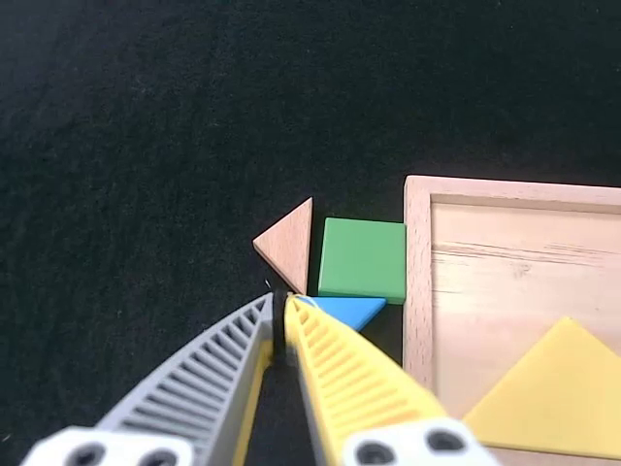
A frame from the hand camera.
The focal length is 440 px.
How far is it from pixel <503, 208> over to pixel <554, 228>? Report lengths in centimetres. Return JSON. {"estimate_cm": 2.3}
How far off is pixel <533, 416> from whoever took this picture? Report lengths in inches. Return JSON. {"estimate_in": 6.2}
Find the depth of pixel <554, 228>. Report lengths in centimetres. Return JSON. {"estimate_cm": 19.4}
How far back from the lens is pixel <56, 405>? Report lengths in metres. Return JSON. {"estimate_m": 0.167}
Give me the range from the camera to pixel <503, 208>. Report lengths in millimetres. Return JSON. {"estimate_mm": 200}
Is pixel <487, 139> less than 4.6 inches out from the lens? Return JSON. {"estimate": false}
